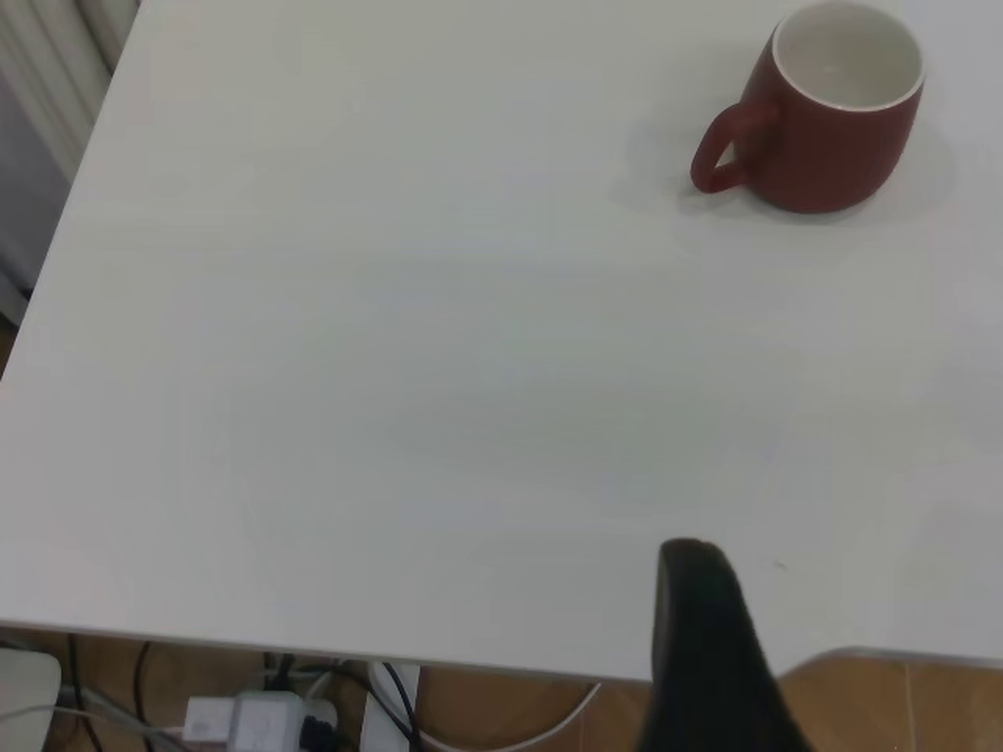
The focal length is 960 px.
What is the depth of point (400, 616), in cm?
46.1
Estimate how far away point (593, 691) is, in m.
1.33
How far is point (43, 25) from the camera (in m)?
1.02
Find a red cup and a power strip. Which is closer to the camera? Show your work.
Red cup: at (831, 118), depth ≈ 49.2 cm
Power strip: at (259, 721), depth ≈ 125.5 cm
Comparison: 49.2 < 125.5
Closer: red cup
